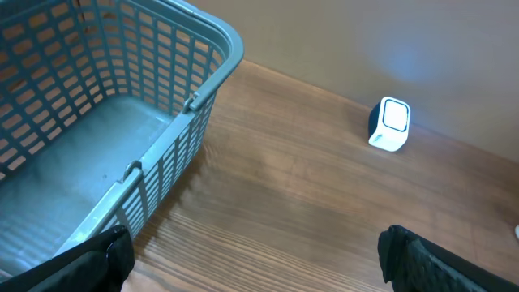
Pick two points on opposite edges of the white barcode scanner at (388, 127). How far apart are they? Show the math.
Actual size ≈ 14.2 cm
Opposite edges: (386, 149), (391, 97)
Size in pixels = sqrt((391 - 386)^2 + (149 - 97)^2) = 52 px
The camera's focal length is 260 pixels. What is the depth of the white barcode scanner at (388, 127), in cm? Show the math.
Depth = focal length * actual size / size in pixels = 260 * 14.2 / 52 = 71.0 cm
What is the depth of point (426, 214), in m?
0.644
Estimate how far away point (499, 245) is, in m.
0.647
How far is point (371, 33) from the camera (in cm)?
65.0
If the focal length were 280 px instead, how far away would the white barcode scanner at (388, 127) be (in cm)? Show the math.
Depth = focal length * actual size / size in pixels = 280 * 14.2 / 52 = 76.5 cm
